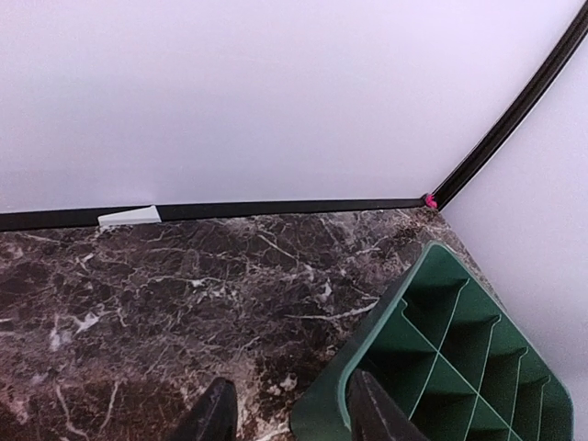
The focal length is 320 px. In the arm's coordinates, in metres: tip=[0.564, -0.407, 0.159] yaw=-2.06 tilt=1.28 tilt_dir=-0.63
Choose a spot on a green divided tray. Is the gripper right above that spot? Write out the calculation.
Green divided tray: pixel (497, 385)
Going straight down, the gripper lands at: (206, 435)
Offset right in the picture ≈ 0.303 m
Offset up in the picture ≈ 0.040 m
Picture right, in the arm's axes = (cos(yaw), sin(yaw)) = (cos(-2.06), sin(-2.06)) = (-0.470, -0.883)
Picture up, in the arm's axes = (-sin(yaw), cos(yaw)) = (0.883, -0.470)
Move = offset right × picture right + offset up × picture up = 0.303 × (-0.470, -0.883) + 0.040 × (0.883, -0.470) = (-0.107, -0.286) m
Goal = tip + move = (0.564, -0.407) + (-0.107, -0.286) = (0.457, -0.693) m
Length of the move = √((-0.107)² + (-0.286)²) = 0.305 m
Lined up (within 0.02 m)? 0.305 ≥ 0.02, so no
